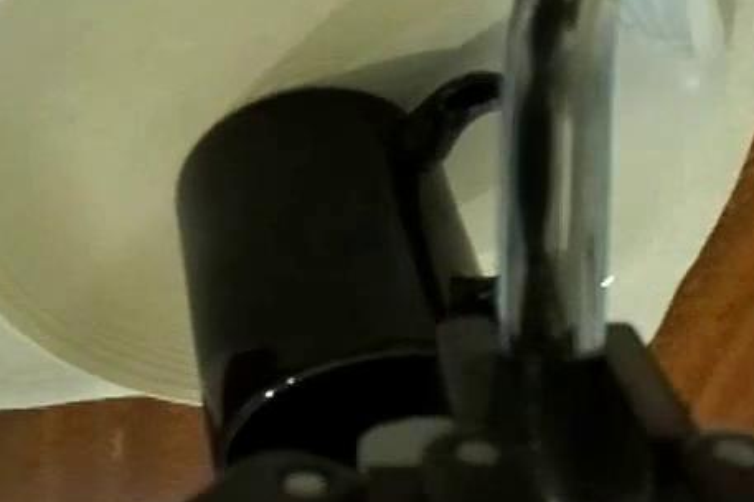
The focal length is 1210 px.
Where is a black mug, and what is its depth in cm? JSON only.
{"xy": [322, 233], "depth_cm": 30.6}
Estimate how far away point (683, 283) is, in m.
0.453
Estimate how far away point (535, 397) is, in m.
0.159
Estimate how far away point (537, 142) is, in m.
0.152
